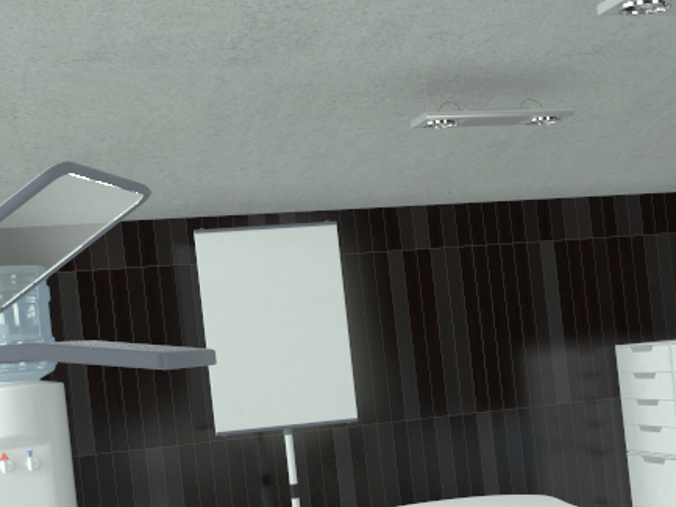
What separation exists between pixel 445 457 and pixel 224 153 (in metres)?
2.13

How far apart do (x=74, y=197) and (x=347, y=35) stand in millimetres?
3487

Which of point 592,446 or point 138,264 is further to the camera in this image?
point 592,446

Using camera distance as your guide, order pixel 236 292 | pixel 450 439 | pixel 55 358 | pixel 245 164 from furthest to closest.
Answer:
pixel 450 439 > pixel 236 292 > pixel 245 164 > pixel 55 358

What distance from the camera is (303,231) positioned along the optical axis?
6.63 m

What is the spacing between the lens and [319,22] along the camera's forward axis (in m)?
4.67

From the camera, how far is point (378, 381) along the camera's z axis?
707 cm

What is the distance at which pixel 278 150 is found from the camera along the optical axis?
237 inches

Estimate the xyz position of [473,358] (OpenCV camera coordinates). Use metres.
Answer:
(0.71, 0.55, 7.20)

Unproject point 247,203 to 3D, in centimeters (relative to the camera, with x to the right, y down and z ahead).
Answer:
(-43, -24, 680)

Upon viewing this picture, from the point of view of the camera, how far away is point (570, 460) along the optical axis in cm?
727

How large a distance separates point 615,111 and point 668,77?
424 millimetres

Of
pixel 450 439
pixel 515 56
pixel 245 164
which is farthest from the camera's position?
pixel 450 439

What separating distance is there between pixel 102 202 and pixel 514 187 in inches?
226

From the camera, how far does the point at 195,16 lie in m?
4.52

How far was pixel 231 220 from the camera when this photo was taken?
22.9ft

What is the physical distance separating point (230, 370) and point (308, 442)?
69 centimetres

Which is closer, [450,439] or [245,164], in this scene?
[245,164]

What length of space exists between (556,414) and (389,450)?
94cm

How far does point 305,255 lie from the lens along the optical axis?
662cm

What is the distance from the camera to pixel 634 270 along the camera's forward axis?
7.45 metres

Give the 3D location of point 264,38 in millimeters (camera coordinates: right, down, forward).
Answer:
(-239, -719, 4756)
